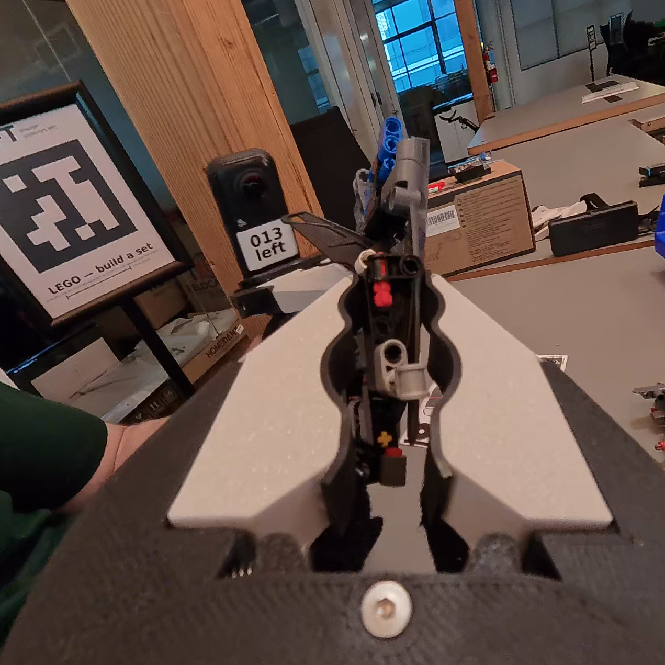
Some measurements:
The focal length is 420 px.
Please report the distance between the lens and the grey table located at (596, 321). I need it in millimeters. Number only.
484
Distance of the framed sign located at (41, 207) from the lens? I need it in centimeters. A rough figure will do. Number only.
69
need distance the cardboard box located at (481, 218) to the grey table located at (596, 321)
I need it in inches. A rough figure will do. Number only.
11
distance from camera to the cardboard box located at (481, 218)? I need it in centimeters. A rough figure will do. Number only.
68
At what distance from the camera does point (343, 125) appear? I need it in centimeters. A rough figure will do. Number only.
141
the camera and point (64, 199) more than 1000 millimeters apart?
No.
